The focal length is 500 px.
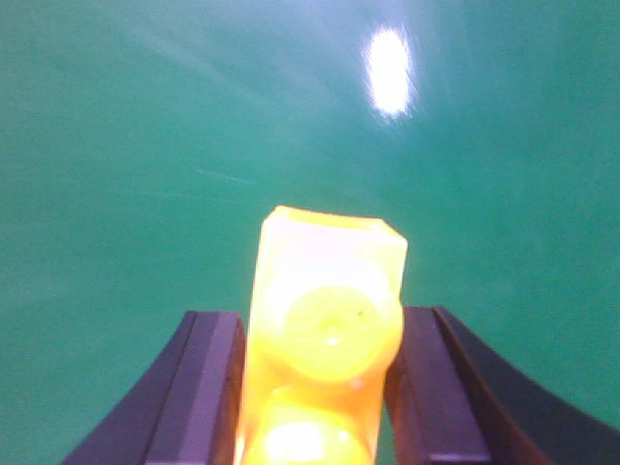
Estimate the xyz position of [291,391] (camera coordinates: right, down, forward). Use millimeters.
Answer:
(-4, 31, 99)

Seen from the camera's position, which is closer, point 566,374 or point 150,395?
point 150,395

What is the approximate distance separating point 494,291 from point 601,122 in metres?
0.09

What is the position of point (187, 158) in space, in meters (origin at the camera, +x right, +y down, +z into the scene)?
(-0.056, -0.034, 0.230)

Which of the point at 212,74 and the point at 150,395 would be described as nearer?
the point at 150,395

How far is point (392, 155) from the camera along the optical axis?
230mm

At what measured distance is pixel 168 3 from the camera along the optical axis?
23.0cm

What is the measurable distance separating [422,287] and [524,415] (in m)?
0.16

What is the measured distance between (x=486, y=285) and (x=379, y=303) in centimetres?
15.1

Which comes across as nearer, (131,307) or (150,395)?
(150,395)

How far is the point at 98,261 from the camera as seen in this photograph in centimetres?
22.7

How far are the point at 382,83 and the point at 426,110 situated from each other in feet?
0.08

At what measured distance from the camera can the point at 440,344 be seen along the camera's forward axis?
0.338ft

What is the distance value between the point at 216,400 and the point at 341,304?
0.03 metres

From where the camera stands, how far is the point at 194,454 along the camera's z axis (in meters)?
0.07

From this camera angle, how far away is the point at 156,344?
22.6cm

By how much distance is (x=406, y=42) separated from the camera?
0.23 metres

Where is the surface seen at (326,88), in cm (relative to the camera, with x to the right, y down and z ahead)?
(0.8, -6.7, 23.1)

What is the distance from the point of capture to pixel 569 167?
229 millimetres

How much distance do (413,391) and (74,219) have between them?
0.614 ft

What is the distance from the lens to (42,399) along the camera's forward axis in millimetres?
224
